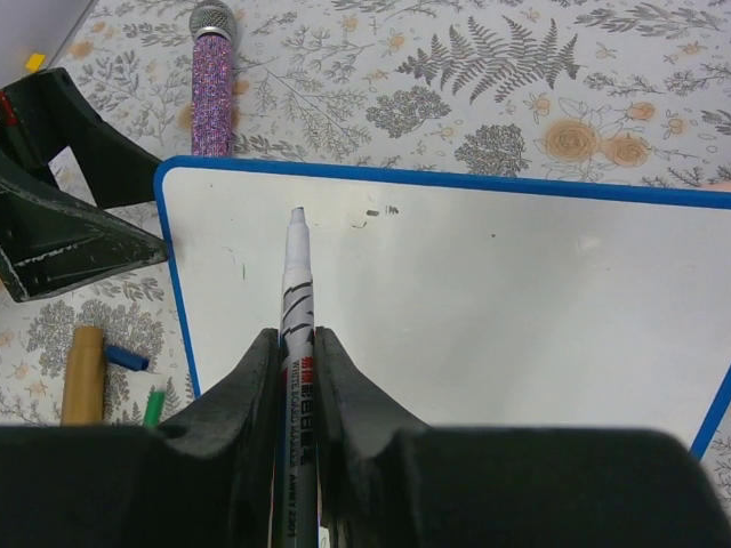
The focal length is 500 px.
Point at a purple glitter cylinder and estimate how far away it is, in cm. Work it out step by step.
Location: (211, 46)
Endpoints: (193, 95), (232, 95)
Span in pixels = 232 − 193 = 39 px
Real span ≈ 3.8 cm
Depth = focal length × real span / span in pixels = 500 × 3.8 / 39 = 48.7 cm
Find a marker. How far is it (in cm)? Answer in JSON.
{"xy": [296, 484], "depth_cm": 10.8}
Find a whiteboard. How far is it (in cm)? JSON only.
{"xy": [535, 303], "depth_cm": 23.9}
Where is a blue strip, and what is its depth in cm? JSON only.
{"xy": [612, 193], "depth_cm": 20.1}
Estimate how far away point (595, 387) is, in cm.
25.1
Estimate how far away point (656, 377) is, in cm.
23.7
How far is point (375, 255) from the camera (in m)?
0.258
